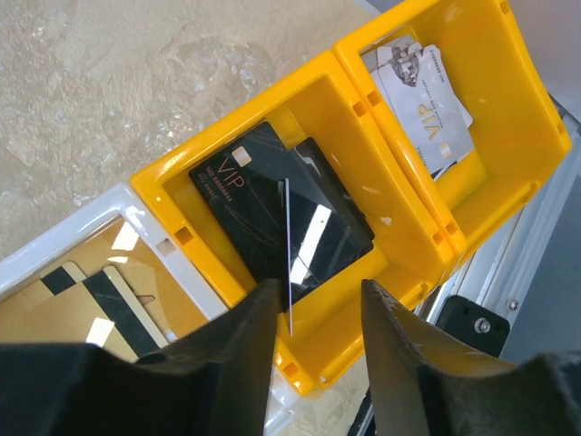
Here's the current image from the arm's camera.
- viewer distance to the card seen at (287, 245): 266 mm.
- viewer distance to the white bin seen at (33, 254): 173 mm.
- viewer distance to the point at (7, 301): 226 mm.
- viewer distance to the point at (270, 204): 261 mm.
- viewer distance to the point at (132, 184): 180 mm.
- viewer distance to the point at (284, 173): 262 mm.
